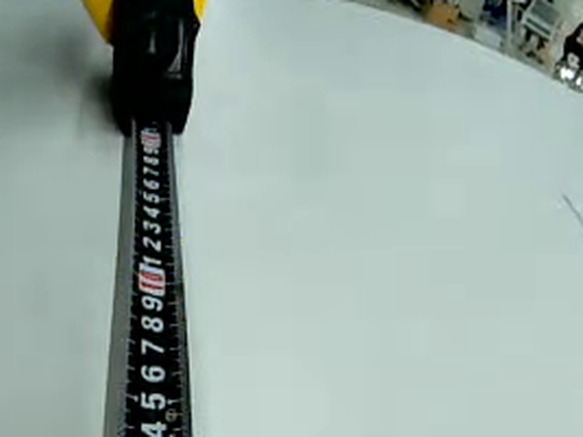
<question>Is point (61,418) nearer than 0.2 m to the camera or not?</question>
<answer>yes</answer>
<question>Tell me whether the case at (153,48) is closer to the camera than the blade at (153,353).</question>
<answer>no</answer>
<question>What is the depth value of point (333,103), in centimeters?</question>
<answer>roughly 32.9 cm</answer>
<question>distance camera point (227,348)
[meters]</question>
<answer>roughly 0.162 m</answer>
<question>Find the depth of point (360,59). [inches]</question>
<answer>roughly 16.6 in</answer>
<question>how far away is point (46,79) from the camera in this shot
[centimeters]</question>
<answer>roughly 29.2 cm</answer>
